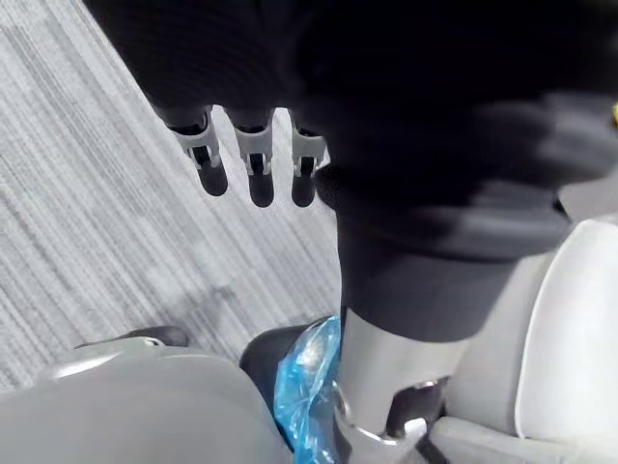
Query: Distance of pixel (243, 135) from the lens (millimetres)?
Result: Approximately 133 millimetres.
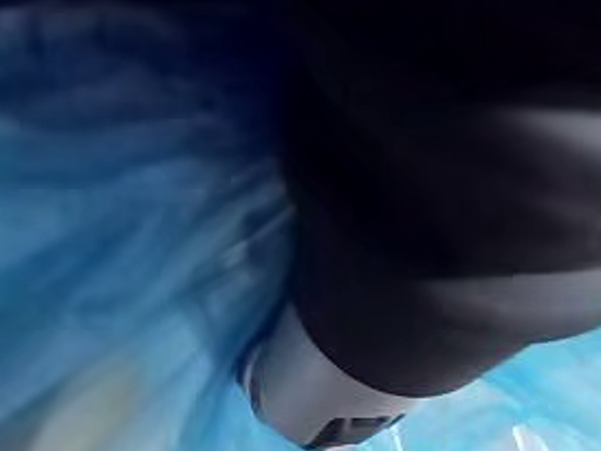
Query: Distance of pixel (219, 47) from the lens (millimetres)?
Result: Approximately 97 millimetres.
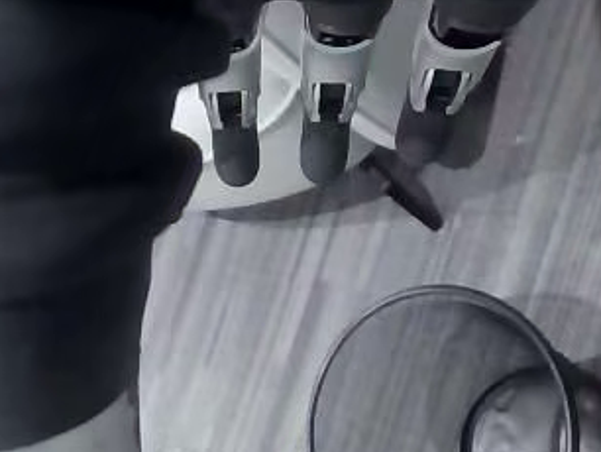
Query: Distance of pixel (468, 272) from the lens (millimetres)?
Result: Approximately 741 millimetres.
